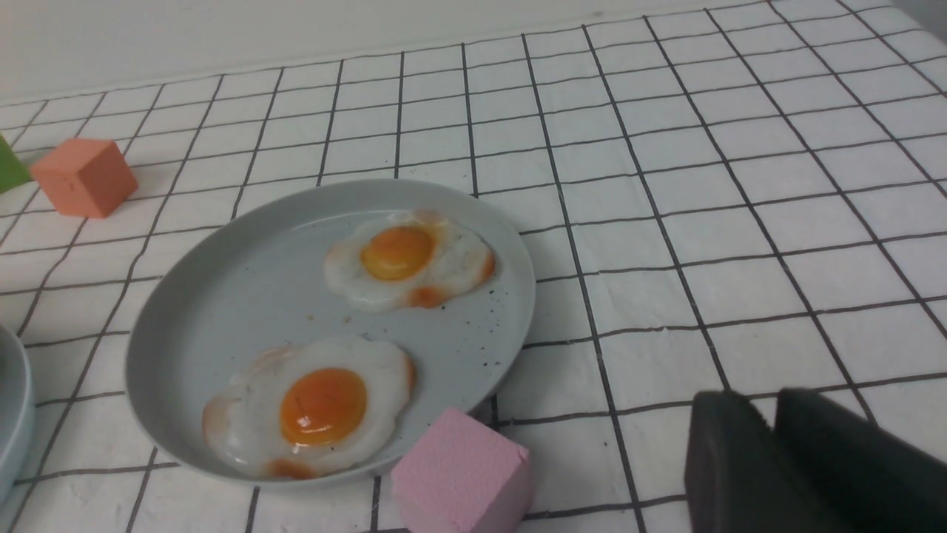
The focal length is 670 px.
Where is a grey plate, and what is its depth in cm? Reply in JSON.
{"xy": [223, 296], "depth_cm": 33.9}
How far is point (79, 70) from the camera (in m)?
0.538
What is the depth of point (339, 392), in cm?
27.3
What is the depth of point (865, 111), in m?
0.387
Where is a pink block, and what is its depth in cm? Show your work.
Position in the image: (462, 477)
Endpoints: (392, 471), (532, 471)
Size in pixels = 532 − 392 = 140 px
True size ≈ 4.5 cm
Distance from the camera = focal length × true size / size in pixels = 670 × 4.5 / 140 = 21.5 cm
